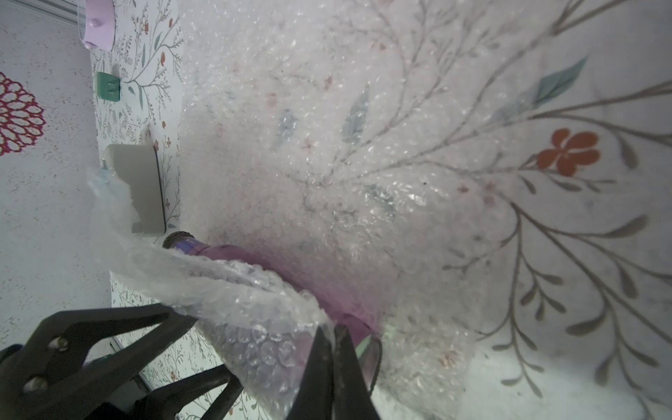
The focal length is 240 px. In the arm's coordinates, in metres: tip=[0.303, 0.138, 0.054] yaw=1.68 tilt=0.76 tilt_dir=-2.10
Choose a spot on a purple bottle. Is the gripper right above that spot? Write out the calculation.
Purple bottle: pixel (362, 344)
Where the gripper would land: (382, 301)
Error right in the image ~ -0.007 m
Error up in the image ~ -0.020 m
Image right, in the arm's axes = (cos(yaw), sin(yaw)) = (cos(1.68), sin(1.68)) = (-0.109, 0.994)
Image up, in the arm's axes = (-sin(yaw), cos(yaw)) = (-0.994, -0.109)
Move = error right * image right + error up * image up = -0.007 * (-0.109, 0.994) + (-0.020) * (-0.994, -0.109) = (0.021, -0.005) m
Target = tip + move = (0.303, 0.138) + (0.021, -0.005) = (0.324, 0.133) m
Distance to move = sqrt(0.021**2 + (-0.005)**2) = 0.022 m
Lined up (within 0.02 m)? 0.022 >= 0.02, so no
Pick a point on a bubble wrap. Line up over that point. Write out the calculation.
Bubble wrap: pixel (332, 97)
Where the gripper would land: (382, 301)
Error right in the image ~ -0.032 m
Error up in the image ~ 0.110 m
Image right, in the arm's axes = (cos(yaw), sin(yaw)) = (cos(1.68), sin(1.68)) = (-0.109, 0.994)
Image up, in the arm's axes = (-sin(yaw), cos(yaw)) = (-0.994, -0.109)
Move = error right * image right + error up * image up = -0.032 * (-0.109, 0.994) + 0.110 * (-0.994, -0.109) = (-0.106, -0.044) m
Target = tip + move = (0.303, 0.138) + (-0.106, -0.044) = (0.197, 0.094) m
Distance to move = sqrt((-0.106)**2 + (-0.044)**2) = 0.115 m
Lined up already (within 0.02 m)? 0.115 >= 0.02, so no
